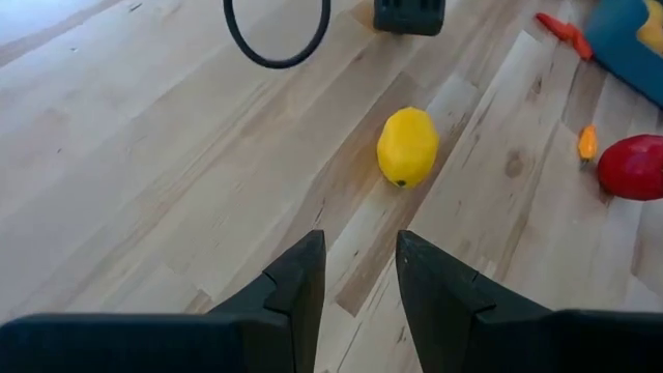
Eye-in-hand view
1. Turned upside down, would this picture show the lemon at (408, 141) on the gripper's left?
yes
2. If the red fruit at (632, 160) were slid straight toward the lemon, would it move left or right across the image?
left
